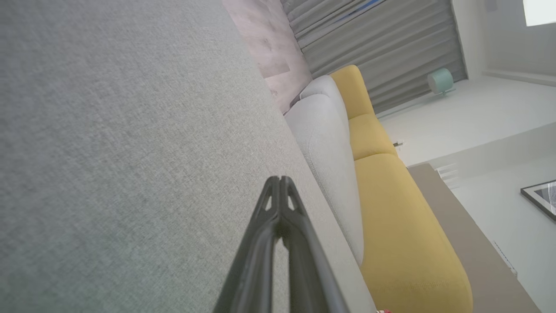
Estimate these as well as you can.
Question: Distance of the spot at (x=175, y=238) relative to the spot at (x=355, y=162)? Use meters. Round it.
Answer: 1.7 meters

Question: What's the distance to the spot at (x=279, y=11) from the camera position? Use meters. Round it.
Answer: 2.7 meters

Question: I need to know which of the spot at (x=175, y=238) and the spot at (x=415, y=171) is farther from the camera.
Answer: the spot at (x=415, y=171)

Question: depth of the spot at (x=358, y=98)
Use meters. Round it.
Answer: 2.6 meters

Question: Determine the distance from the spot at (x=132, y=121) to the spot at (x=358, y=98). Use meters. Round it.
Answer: 2.8 meters

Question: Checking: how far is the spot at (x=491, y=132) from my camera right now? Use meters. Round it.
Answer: 1.7 meters

